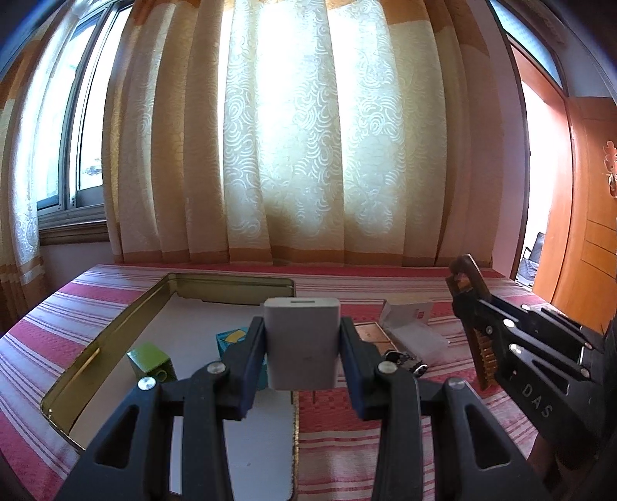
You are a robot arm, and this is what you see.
the surface at <307, 251> observed depth (millimetres) = 520
the surface at <373, 292> camera range (millimetres) = 418
depth to the surface at <384, 197> (millimetres) = 476
deeper object, the surface at <205, 139> vs the surface at <437, 375> = surface at <205, 139>
the surface at <387, 396> distance from lens (millimetres) = 67
camera range to the surface at <139, 284> (millimetres) = 380
